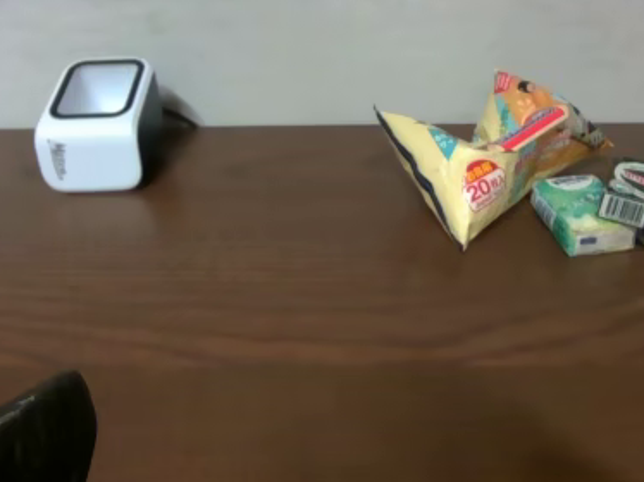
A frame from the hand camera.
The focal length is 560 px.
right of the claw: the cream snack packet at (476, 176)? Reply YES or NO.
YES

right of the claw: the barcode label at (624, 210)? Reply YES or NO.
YES

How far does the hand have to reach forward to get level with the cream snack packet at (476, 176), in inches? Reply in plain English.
Projected onto the approach axis, the distance from the fingertips to the cream snack packet at (476, 176) comes to 12.4 in.

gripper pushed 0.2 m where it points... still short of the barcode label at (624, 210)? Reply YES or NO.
YES

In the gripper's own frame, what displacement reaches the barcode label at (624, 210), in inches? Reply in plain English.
Measured from the fingertips in gripper coordinates, the barcode label at (624, 210) lies 7.1 in right, 3.7 in down and 11.3 in forward.

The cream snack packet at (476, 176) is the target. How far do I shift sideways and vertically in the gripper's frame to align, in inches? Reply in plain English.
The in-plane displacement from the gripper axis to the cream snack packet at (476, 176) amounts to 3.1 in right and 3.1 in down.

